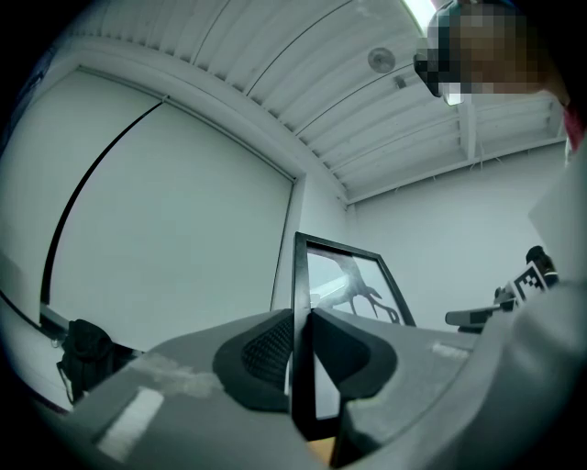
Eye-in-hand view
Tell me the distance between the camera and pixel 309,117. No need to be exact. Spell it out.
One hundred twenty-four centimetres
Given pixel 390,231 and pixel 351,132, return the one farther from the camera.
Pixel 390,231
I'm trying to figure out if pixel 289,141 or pixel 188,146 is closer to the camera. Which?
Pixel 188,146
Please verify whether the lens is less than 240 centimetres from pixel 315,228.
Yep
Depth of pixel 315,233 from the viewer? No need to be exact. Spell it out.
One hundred forty-five centimetres
